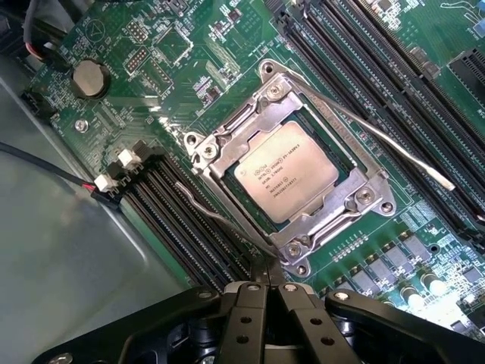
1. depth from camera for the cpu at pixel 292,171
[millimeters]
about 151 millimeters
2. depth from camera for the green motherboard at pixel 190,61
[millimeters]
about 162 millimeters
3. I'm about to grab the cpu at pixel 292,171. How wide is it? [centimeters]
about 4.3 centimeters
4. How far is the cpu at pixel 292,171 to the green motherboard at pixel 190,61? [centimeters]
about 8.2 centimeters
